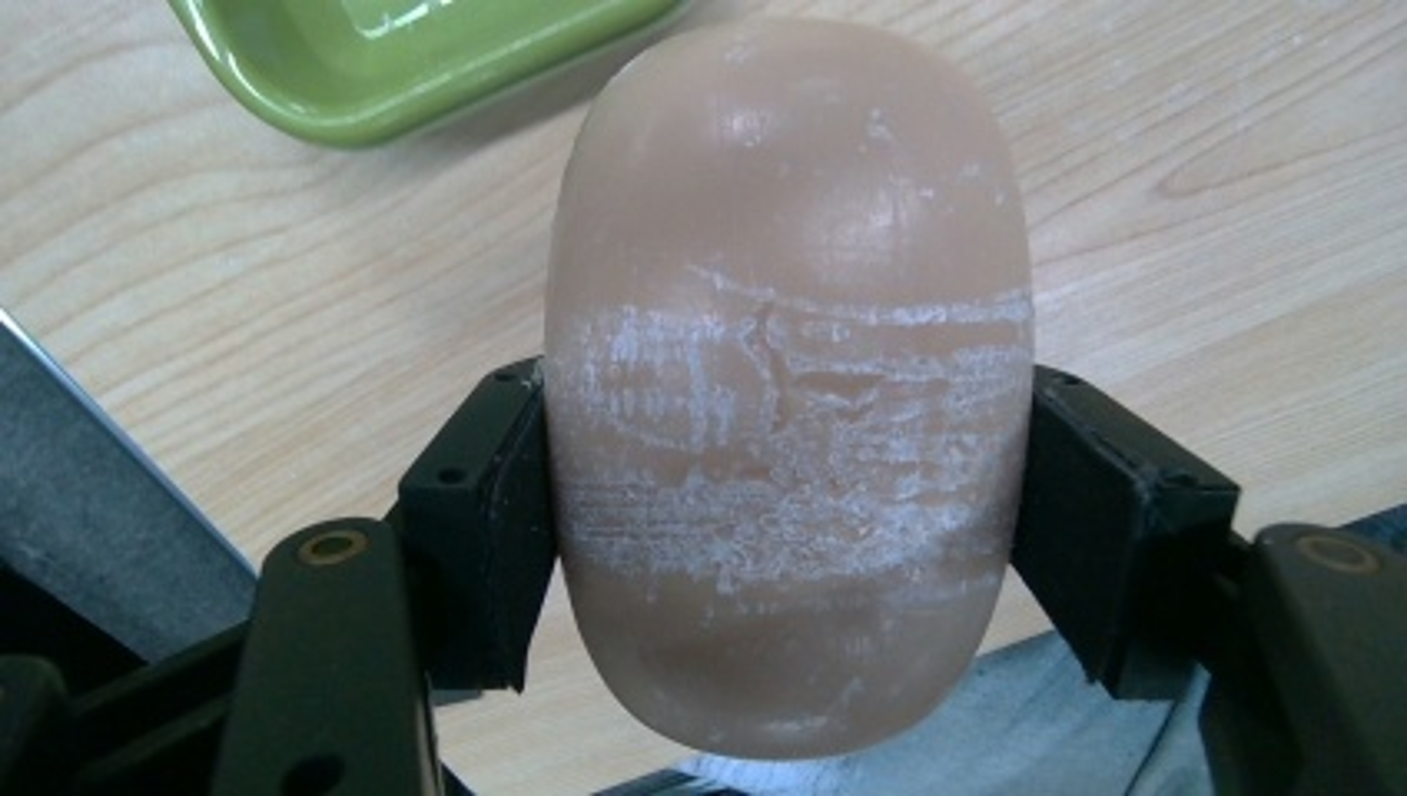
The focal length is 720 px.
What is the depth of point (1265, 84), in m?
0.160
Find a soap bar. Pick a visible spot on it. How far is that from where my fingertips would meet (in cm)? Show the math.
Where the fingertips would meet: at (769, 439), depth ≈ 11.2 cm
Soap bar: at (791, 383), depth ≈ 7.3 cm
Forward = object depth − fingertip depth = 7.3 − 11.2 = -3.9 cm
Right of the fingertips ≈ -0.1 cm
Down from the fingertips ≈ -0.8 cm
Straight-line distance = √(forward² + right² + down²) = √((-3.9)² + (-0.1)² + (-0.8)²) = 4.0 cm
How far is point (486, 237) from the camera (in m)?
0.169
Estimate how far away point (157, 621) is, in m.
1.070
